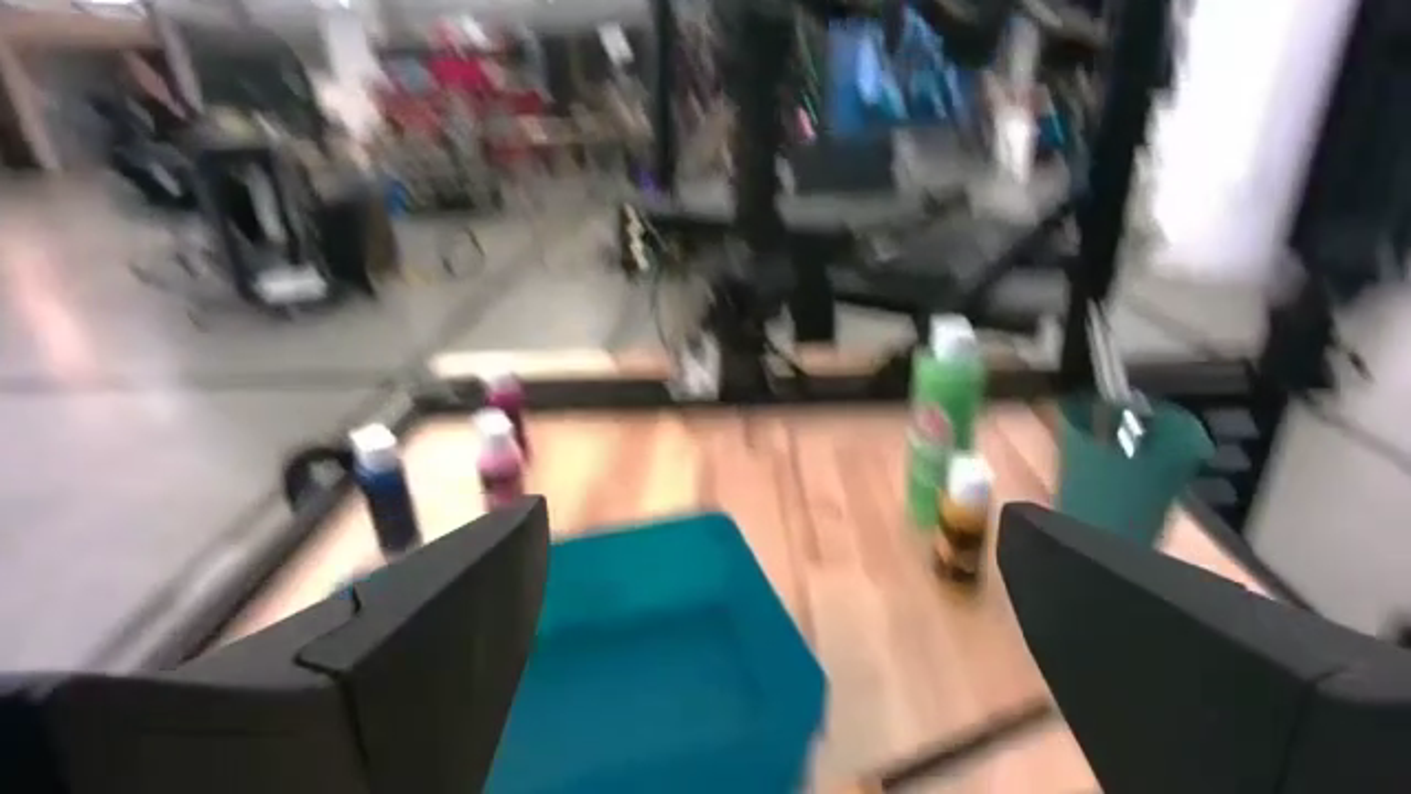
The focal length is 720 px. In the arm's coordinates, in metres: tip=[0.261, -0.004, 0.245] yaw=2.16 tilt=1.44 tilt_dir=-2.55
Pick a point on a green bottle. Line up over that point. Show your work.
Green bottle: at (949, 362)
Where the gripper would land: below the image
Offset right in the image: about 0.150 m
Offset up in the image: about 0.369 m
Image right, in the arm's axes = (cos(yaw), sin(yaw)) = (cos(2.16), sin(2.16)) = (-0.556, 0.831)
Image up, in the arm's axes = (-sin(yaw), cos(yaw)) = (-0.831, -0.556)
Move = offset right * image right + offset up * image up = 0.150 * (-0.556, 0.831) + 0.369 * (-0.831, -0.556) = (-0.390, -0.081) m
Goal = tip + move = (0.261, -0.004) + (-0.390, -0.081) = (-0.129, -0.085) m
Distance to move = sqrt((-0.390)^2 + (-0.081)^2) = 0.398 m
Lined up before moving (within 0.02 m)? 0.398 >= 0.02, so no
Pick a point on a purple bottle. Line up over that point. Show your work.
Purple bottle: at (501, 462)
Where the gripper would land: below the image
Offset right in the image: about -0.169 m
Offset up in the image: about 0.344 m
Image right, in the arm's axes = (cos(yaw), sin(yaw)) = (cos(2.16), sin(2.16)) = (-0.556, 0.831)
Image up, in the arm's axes = (-sin(yaw), cos(yaw)) = (-0.831, -0.556)
Move = offset right * image right + offset up * image up = -0.169 * (-0.556, 0.831) + 0.344 * (-0.831, -0.556) = (-0.192, -0.332) m
Goal = tip + move = (0.261, -0.004) + (-0.192, -0.332) = (0.069, -0.336) m
Distance to move = sqrt((-0.192)^2 + (-0.332)^2) = 0.384 m
Lined up before moving (within 0.02 m)? 0.384 >= 0.02, so no
